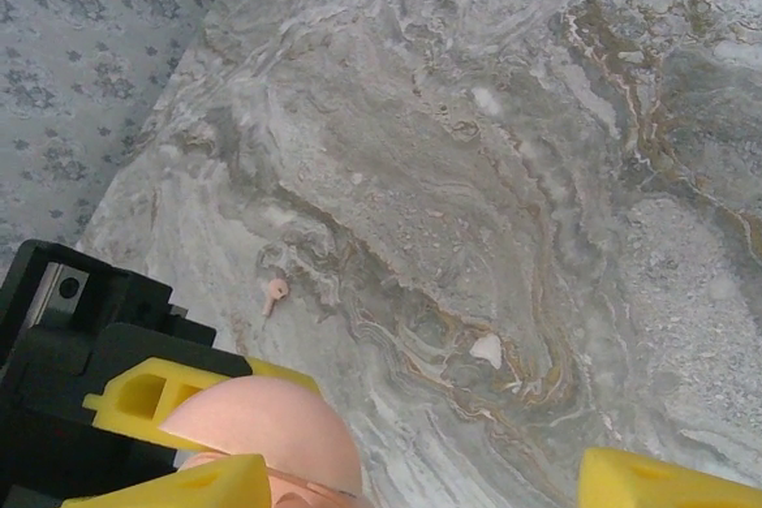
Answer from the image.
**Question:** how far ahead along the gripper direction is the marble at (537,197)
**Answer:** 242 mm

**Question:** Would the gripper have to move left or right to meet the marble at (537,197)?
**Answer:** right

